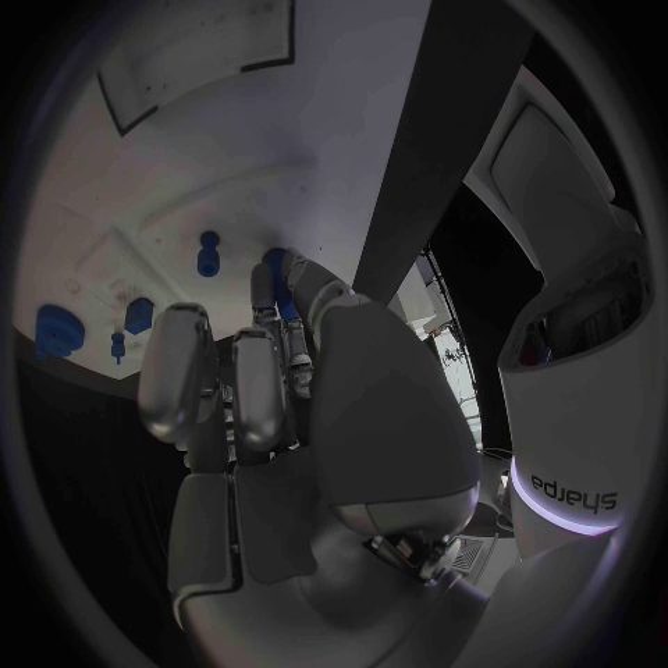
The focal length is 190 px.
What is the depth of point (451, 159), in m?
0.109
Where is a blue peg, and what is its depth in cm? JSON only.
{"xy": [208, 251], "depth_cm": 8.9}
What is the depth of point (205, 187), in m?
0.074
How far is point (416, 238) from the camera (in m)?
0.193
